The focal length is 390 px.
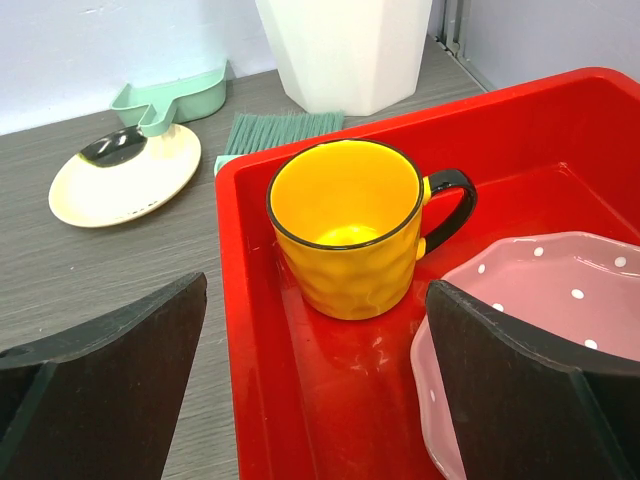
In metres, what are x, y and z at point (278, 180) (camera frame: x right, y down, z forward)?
(-0.026, -0.035, 0.233)

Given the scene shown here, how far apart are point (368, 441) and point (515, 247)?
0.156 meters

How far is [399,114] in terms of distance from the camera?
41.1 cm

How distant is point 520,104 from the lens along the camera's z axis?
10.88 inches

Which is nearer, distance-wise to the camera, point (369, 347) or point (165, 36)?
point (369, 347)

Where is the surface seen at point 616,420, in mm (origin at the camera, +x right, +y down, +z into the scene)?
(42, 26, 56)

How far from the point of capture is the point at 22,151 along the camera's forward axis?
0.466 metres

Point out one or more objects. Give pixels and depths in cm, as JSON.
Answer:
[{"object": "yellow mug", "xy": [346, 231], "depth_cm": 29.1}]

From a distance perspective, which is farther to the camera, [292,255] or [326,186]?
[326,186]

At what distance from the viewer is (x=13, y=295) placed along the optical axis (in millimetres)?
321

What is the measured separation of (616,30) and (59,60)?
0.585 m

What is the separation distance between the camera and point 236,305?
0.192m

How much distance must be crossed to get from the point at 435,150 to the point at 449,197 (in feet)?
0.159

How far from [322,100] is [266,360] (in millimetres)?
302

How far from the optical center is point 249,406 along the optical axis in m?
0.161

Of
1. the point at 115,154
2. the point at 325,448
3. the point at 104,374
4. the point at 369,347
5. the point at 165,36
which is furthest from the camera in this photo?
the point at 165,36

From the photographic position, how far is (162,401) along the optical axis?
0.368 ft

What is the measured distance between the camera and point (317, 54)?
0.366 meters
